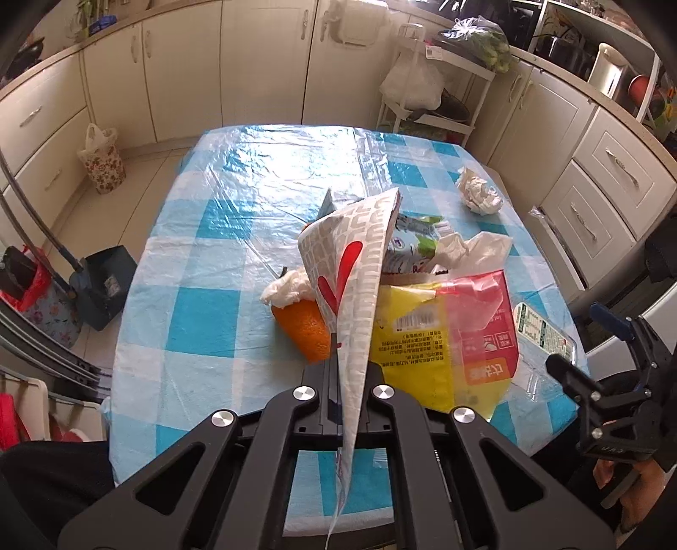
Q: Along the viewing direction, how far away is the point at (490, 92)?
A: roughly 748 millimeters
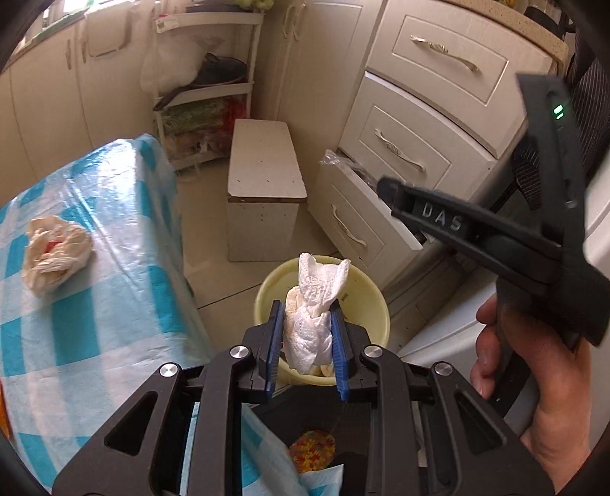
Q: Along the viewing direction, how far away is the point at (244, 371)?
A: roughly 72 millimeters
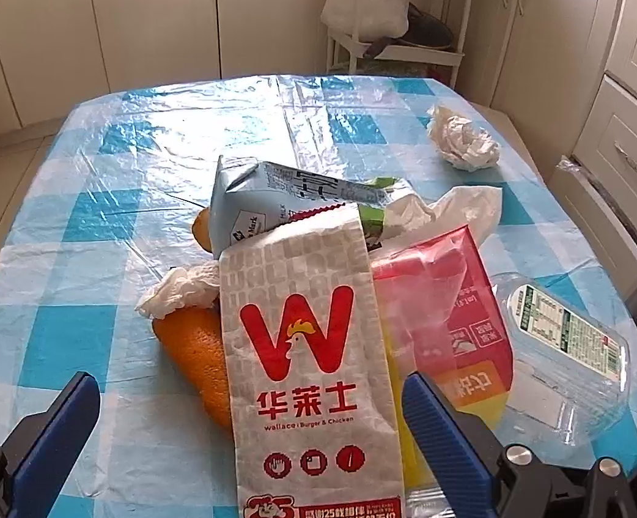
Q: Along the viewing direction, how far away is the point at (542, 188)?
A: roughly 340 millimeters
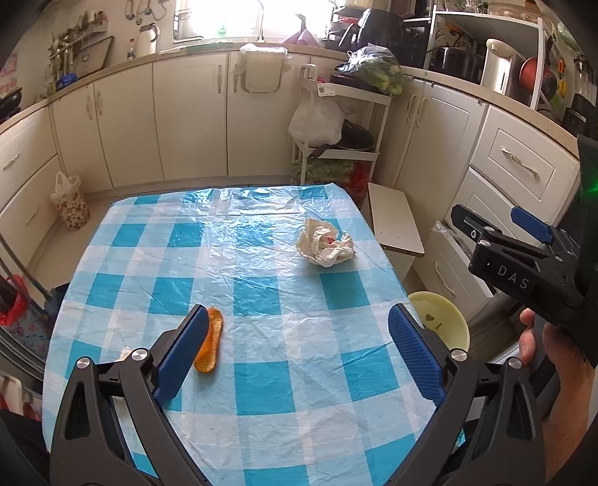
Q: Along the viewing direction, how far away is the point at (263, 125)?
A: roughly 989 millimeters
